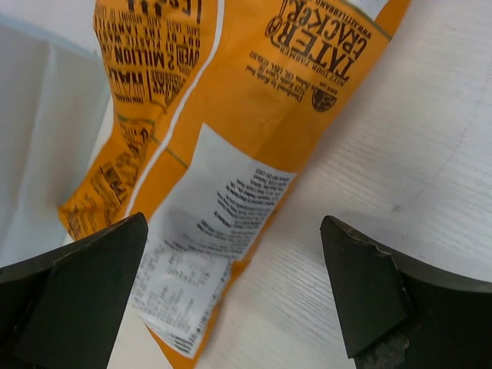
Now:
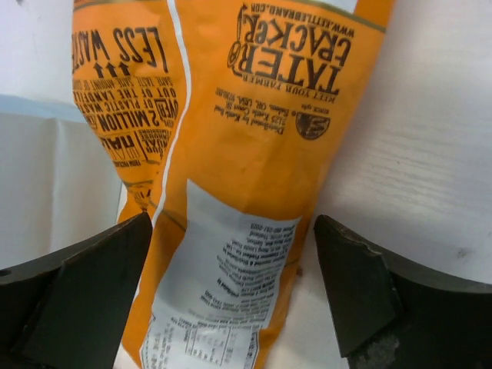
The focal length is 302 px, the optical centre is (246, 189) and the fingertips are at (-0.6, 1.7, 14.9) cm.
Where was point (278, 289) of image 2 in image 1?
[259, 231]
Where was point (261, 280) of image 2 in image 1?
[251, 218]
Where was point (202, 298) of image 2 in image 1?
[198, 225]
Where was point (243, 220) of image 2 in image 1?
[251, 165]
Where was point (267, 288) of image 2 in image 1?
[253, 226]
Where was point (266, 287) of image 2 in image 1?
[253, 225]
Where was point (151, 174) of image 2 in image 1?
[150, 114]
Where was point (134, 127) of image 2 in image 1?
[148, 65]
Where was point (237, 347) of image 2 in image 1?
[213, 273]
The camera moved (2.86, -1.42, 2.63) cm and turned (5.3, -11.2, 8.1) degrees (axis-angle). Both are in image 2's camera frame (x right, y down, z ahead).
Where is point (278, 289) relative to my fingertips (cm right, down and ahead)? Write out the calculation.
In image 1: (259, 231)
Lens distortion: small
Without the rotation = (259, 231) rotated by (-5.3, 11.2, -8.1) degrees = (328, 255)
Disparity in x = 328 - 278 = 50 px
Pixels from centre = 328 - 246 = 82 px
Depth = (focal length * move right - pixels from centre * move ahead) / disparity = (302 * 2.86 - 82 * 2.63) / 50 = (863.72 - 215.66) / 50 = 648.06 / 50 = 13.0 cm
Right of the camera = (x - centre x) * depth / focal length = (278 - 246) * 13.0 / 302 = 1.4 cm
Down from the camera = (y - centre y) * depth / focal length = (289 - 189) * 13.0 / 302 = 4.3 cm
From the fingertips = (right, down, depth) - fingertips = (1.4, 4.3, 13.0) - (-0.6, 1.7, 14.9) = (2.0, 2.6, -1.9) cm
Between the fingers? maybe
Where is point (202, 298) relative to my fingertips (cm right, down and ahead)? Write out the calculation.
In image 1: (198, 225)
Lens distortion: small
Without the rotation = (198, 225) rotated by (-5.3, 11.2, -8.1) degrees = (265, 256)
Disparity in x = 265 - 202 = 63 px
Pixels from centre = 265 - 246 = 19 px
Depth = (focal length * move right - pixels from centre * move ahead) / disparity = (302 * 2.86 - 19 * 2.63) / 63 = (863.72 - 49.97) / 63 = 813.75 / 63 = 12.9 cm
Right of the camera = (x - centre x) * depth / focal length = (202 - 246) * 12.9 / 302 = -1.9 cm
Down from the camera = (y - centre y) * depth / focal length = (298 - 189) * 12.9 / 302 = 4.7 cm
From the fingertips = (right, down, depth) - fingertips = (-1.9, 4.7, 12.9) - (-0.6, 1.7, 14.9) = (-1.3, 3.0, -2.0) cm
Between the fingers? maybe
